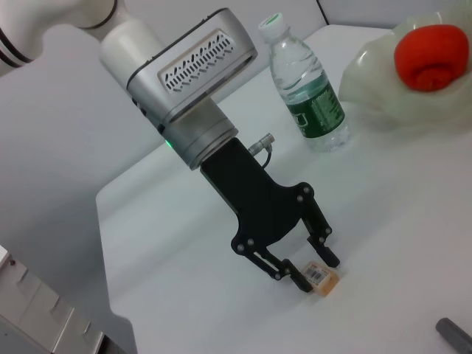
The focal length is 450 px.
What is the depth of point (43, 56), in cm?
80.1
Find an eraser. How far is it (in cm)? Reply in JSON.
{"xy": [324, 277], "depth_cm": 40.3}
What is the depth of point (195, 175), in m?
0.734
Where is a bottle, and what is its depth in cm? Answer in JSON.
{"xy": [310, 88], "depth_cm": 53.2}
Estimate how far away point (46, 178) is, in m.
0.881
